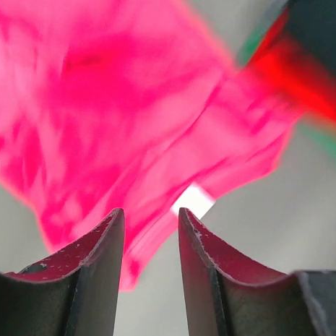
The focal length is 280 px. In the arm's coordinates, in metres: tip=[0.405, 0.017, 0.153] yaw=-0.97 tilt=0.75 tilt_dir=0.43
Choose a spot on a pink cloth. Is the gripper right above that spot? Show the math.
Pink cloth: at (107, 108)
Where the gripper would land: (132, 178)
Offset right in the image ≈ -0.023 m
Offset up in the image ≈ 0.067 m
Image right, in the arm's axes = (cos(yaw), sin(yaw)) = (cos(-0.97), sin(-0.97)) = (0.565, -0.825)
Image up, in the arm's axes = (-sin(yaw), cos(yaw)) = (0.825, 0.565)
Move = offset right · image right + offset up · image up = -0.023 · (0.565, -0.825) + 0.067 · (0.825, 0.565) = (0.042, 0.057) m
Target = tip + move = (0.405, 0.017) + (0.042, 0.057) = (0.447, 0.074) m
Distance to move = √(0.042² + 0.057²) = 0.071 m
Lined up (within 0.02 m)? 0.071 ≥ 0.02, so no
